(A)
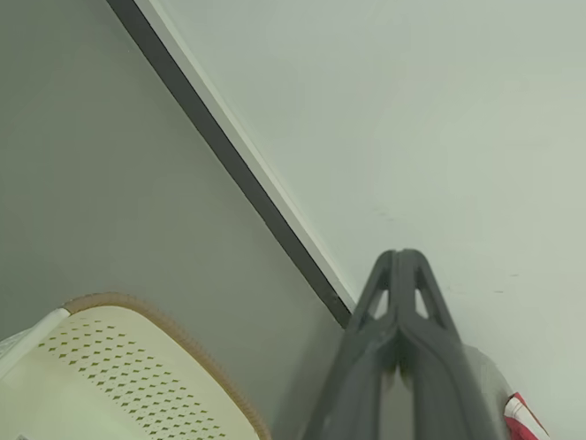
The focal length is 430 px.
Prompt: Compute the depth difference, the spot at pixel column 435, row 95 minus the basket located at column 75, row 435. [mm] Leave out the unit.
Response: 92

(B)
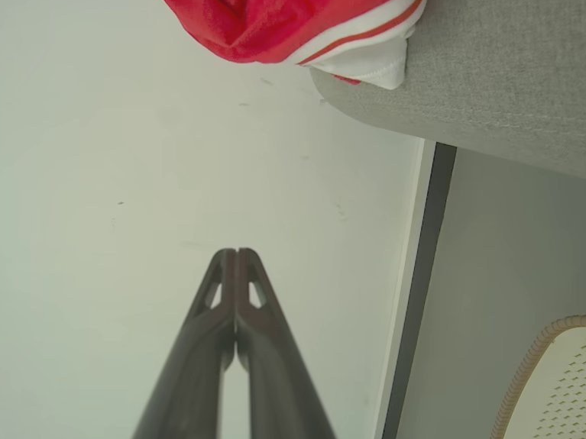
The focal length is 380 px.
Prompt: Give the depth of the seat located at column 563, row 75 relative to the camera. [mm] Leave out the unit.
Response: 157

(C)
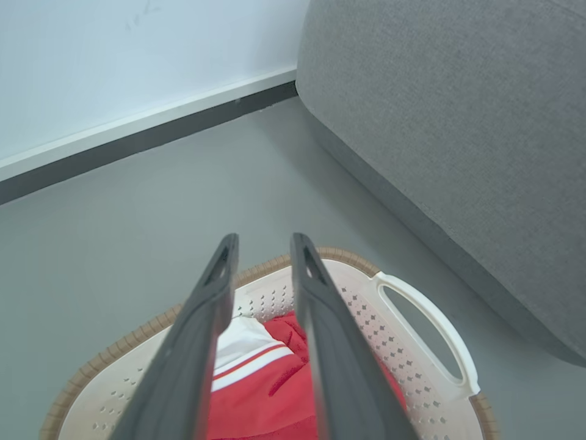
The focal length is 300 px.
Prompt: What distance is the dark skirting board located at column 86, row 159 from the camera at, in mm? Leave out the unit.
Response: 463

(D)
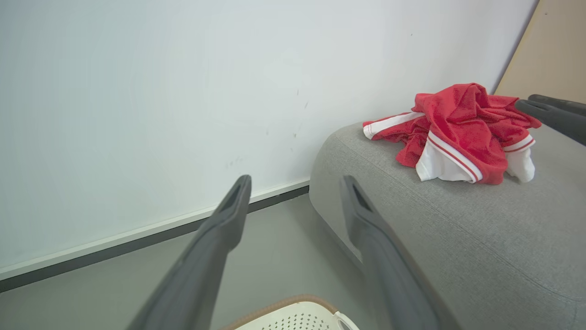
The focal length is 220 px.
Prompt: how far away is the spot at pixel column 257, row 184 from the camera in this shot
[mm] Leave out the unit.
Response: 723

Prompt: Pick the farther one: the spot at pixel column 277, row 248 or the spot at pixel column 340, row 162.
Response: spot at pixel column 277, row 248

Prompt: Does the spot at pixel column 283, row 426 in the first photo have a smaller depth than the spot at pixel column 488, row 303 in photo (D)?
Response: no

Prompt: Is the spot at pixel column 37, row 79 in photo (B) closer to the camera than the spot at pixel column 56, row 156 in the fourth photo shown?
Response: no

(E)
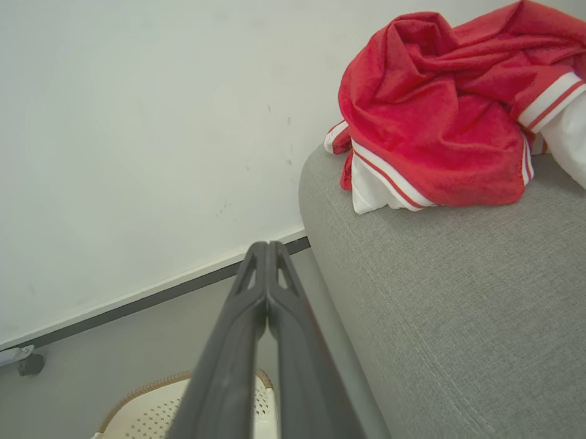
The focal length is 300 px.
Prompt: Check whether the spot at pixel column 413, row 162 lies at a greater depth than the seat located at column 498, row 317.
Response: yes

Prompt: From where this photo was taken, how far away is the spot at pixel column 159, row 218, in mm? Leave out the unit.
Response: 709

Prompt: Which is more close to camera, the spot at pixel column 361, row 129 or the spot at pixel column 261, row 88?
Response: spot at pixel column 361, row 129

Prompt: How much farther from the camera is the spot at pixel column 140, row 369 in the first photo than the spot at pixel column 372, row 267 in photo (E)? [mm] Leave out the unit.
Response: 200

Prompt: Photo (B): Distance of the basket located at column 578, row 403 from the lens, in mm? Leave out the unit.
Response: 442

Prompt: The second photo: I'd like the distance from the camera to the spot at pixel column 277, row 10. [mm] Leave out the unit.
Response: 220

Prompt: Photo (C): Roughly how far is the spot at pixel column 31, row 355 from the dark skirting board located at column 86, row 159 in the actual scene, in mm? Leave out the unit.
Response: 306

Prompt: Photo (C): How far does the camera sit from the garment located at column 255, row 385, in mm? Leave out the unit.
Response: 245

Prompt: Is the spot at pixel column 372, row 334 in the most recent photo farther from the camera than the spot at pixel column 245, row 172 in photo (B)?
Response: no

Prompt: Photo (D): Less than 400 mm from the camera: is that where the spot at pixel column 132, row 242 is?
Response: no

